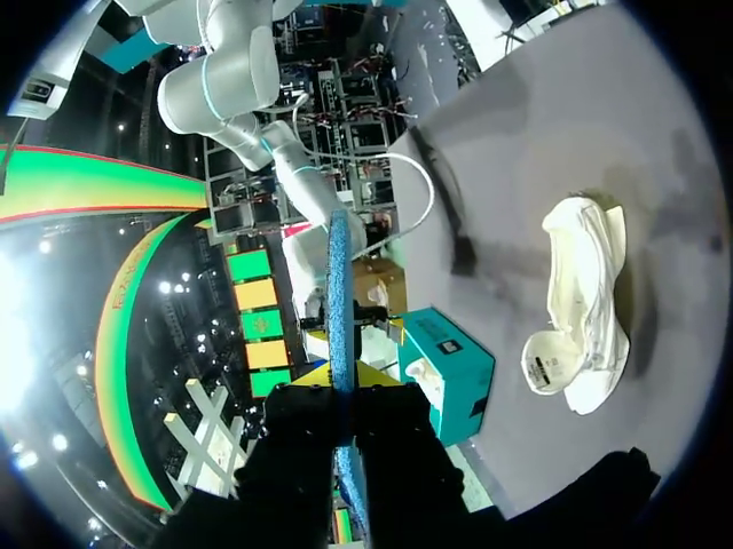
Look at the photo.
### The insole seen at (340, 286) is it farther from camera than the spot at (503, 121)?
No

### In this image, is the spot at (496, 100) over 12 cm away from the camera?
Yes

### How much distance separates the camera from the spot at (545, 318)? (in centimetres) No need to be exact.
32 cm

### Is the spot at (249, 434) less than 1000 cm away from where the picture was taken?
Yes

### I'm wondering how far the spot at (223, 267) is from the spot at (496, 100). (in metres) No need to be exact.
7.32 m

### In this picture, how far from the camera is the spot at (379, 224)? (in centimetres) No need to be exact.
375 cm

